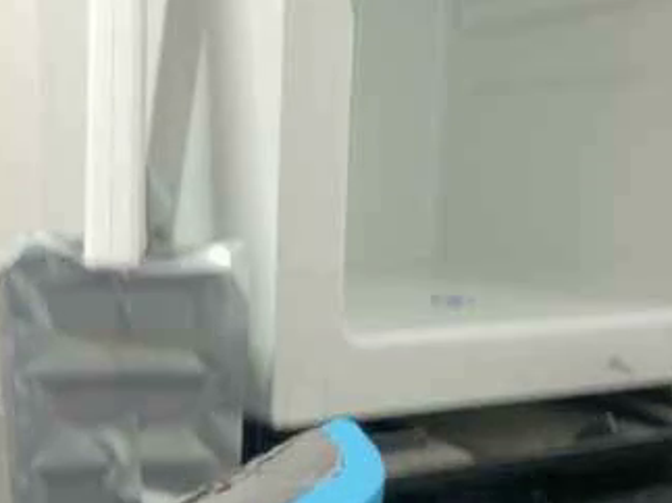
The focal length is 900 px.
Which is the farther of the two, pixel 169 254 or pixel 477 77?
pixel 477 77

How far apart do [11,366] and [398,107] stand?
1.515 feet

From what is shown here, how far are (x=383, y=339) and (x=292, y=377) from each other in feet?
0.157

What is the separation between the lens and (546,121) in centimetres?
65.5

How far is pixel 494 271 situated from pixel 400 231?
0.308 ft

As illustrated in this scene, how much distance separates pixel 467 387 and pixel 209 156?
0.519ft

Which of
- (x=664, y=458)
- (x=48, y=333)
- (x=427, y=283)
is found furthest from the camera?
(x=427, y=283)

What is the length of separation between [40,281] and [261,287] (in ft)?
0.306

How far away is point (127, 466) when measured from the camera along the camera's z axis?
337mm

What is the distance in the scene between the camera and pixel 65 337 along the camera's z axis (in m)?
0.326

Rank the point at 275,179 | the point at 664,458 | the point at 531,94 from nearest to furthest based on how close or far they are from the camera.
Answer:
1. the point at 275,179
2. the point at 664,458
3. the point at 531,94

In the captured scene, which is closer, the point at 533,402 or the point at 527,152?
the point at 533,402

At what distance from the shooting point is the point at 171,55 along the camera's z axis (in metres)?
0.438

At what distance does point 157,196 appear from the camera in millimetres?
387

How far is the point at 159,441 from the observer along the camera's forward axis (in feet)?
1.117

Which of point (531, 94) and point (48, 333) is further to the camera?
point (531, 94)

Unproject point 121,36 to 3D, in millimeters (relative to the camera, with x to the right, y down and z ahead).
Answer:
(-80, -80, 339)

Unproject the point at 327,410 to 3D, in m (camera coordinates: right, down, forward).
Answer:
(-0.003, 0.068, 0.382)

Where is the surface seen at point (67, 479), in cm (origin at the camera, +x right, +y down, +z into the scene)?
(-10.1, 8.7, 33.0)

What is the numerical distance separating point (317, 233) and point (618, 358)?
0.190 meters

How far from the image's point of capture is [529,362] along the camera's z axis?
443 mm

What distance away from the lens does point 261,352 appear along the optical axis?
0.374 m

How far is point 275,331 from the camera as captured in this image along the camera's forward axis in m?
0.367
